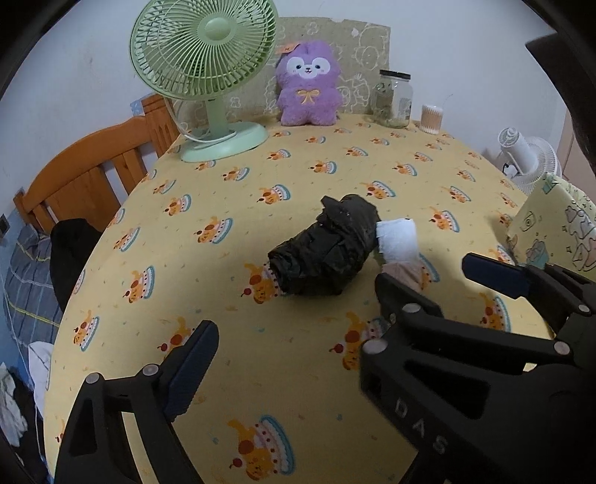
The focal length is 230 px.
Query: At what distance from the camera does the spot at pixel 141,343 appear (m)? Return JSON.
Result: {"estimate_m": 0.131}
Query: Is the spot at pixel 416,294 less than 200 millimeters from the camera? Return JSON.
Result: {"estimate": true}
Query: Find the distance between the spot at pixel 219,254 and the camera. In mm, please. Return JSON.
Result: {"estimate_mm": 186}
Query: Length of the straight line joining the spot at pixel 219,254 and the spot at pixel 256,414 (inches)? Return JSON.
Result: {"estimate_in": 5.1}
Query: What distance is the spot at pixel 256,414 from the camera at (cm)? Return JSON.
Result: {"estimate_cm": 10.4}
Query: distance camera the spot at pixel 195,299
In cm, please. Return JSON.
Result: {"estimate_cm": 15.7}
